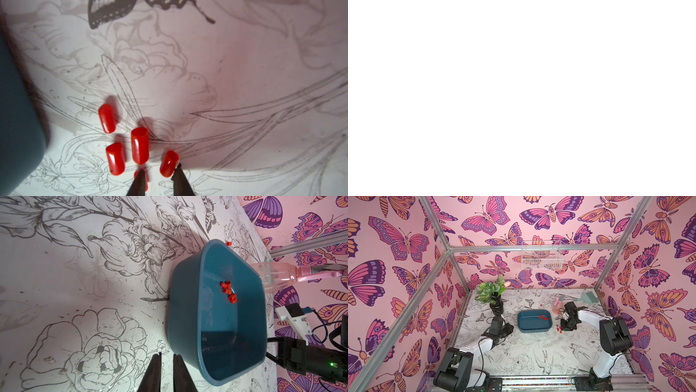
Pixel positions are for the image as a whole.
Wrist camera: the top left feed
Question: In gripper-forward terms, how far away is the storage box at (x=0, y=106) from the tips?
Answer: About 0.6 cm

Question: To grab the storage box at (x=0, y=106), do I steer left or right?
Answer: Left

